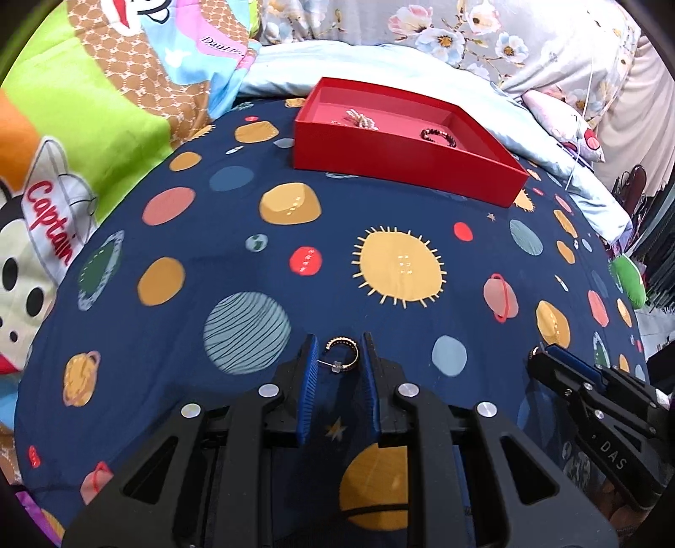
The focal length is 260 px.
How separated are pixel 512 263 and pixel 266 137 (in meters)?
0.29

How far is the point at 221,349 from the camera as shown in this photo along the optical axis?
12.2 centimetres

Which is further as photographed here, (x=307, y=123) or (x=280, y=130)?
(x=280, y=130)

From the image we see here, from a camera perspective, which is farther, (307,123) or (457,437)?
(307,123)

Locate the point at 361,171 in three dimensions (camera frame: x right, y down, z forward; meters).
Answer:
(0.022, -0.093, 0.223)

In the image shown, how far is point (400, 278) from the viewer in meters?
0.17

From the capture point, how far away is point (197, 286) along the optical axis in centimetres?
14.1

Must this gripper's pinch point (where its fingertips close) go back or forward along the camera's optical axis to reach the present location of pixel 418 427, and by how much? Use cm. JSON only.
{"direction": "back", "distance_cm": 7.1}

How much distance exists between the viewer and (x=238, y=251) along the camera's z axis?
0.526ft

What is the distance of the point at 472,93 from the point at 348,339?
947 millimetres

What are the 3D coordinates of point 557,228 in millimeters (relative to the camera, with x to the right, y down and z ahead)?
(293, -61, 250)

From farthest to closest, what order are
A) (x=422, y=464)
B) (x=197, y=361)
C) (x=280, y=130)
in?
(x=280, y=130) → (x=197, y=361) → (x=422, y=464)

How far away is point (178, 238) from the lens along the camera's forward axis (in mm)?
160

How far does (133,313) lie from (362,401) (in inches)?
5.62

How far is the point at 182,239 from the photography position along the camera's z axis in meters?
0.16

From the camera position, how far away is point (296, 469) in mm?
93

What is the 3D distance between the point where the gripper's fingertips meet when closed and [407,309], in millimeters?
49

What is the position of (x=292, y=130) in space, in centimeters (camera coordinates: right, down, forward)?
(-5.6, -17.7, 28.3)

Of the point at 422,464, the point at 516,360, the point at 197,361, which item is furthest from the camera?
the point at 516,360

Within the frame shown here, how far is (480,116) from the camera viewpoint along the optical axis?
1.273ft

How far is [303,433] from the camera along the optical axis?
0.07 metres

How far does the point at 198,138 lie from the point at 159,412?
0.31 m

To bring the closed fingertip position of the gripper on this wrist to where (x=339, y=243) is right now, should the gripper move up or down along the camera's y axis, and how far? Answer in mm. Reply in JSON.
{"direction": "up", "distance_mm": 55}

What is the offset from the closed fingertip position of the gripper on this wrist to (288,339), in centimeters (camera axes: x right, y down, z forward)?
(-2.5, 0.0, 0.1)

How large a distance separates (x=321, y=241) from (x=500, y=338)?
0.14m

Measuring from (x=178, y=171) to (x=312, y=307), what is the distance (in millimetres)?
202

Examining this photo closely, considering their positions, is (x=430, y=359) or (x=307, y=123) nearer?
(x=430, y=359)
